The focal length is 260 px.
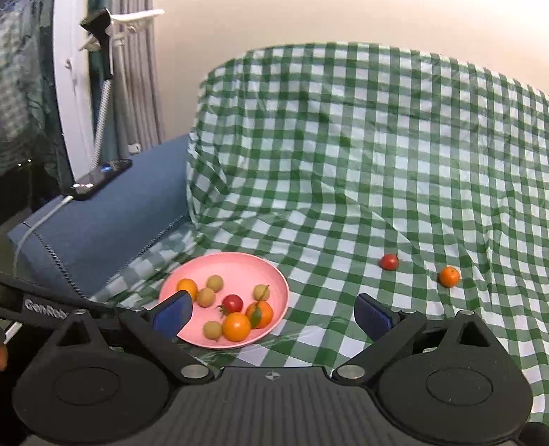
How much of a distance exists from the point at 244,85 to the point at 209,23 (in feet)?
1.336

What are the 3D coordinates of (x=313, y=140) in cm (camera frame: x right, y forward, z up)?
(9.9, 65.7, 21.3)

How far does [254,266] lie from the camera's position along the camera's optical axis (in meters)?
0.445

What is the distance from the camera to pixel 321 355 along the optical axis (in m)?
0.309

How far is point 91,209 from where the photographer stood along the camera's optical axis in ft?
1.174

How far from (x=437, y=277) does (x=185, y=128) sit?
1.060m

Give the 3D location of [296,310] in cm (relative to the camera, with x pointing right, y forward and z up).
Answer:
(3.3, 38.2, -13.0)

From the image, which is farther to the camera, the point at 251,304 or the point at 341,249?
the point at 341,249

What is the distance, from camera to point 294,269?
0.464 m

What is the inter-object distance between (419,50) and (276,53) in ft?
1.347

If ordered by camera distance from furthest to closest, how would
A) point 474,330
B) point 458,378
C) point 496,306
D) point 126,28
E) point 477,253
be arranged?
point 126,28 → point 477,253 → point 496,306 → point 474,330 → point 458,378

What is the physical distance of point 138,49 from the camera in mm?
789

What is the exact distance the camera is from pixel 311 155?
2.147 feet

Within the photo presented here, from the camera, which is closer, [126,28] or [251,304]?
[251,304]

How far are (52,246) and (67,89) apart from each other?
94.8 cm

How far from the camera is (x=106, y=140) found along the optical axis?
786mm

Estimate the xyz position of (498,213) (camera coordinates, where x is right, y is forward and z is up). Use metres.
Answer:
(0.544, 0.475, 0.028)

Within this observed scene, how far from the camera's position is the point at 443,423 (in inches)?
1.25

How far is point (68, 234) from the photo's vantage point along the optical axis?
1.012 ft

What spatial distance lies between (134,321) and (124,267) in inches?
15.27

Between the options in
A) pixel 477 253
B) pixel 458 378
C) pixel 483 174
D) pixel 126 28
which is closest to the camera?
pixel 458 378

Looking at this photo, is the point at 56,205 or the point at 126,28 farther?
the point at 126,28

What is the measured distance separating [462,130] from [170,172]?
0.734 metres
